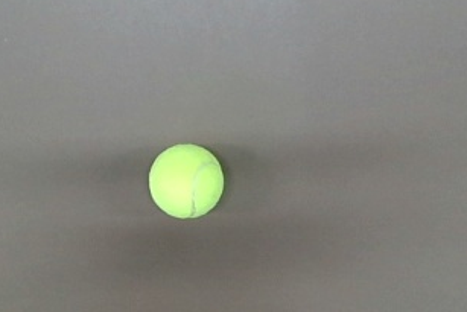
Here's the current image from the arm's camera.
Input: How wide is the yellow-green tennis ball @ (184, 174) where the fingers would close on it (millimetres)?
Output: About 63 mm.
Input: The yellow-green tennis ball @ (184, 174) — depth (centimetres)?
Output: Its depth is about 47.8 cm.
